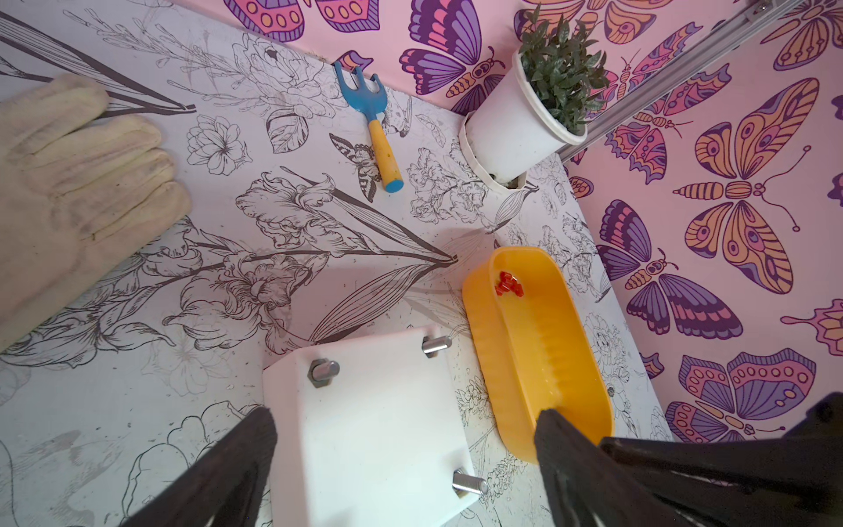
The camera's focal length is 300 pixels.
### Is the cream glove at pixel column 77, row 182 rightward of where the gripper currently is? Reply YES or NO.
NO

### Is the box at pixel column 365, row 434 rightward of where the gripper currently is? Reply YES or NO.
NO

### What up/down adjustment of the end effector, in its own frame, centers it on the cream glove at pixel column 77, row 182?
3.7 centimeters up

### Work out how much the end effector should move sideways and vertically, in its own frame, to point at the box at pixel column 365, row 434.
2.4 centimeters left / 7.0 centimeters down

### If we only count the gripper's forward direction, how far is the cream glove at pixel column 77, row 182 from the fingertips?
15.4 centimeters

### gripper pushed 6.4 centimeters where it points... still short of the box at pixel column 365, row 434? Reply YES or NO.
NO

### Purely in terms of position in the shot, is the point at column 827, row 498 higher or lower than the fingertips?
lower

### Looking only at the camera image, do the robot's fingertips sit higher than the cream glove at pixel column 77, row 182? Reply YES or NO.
NO

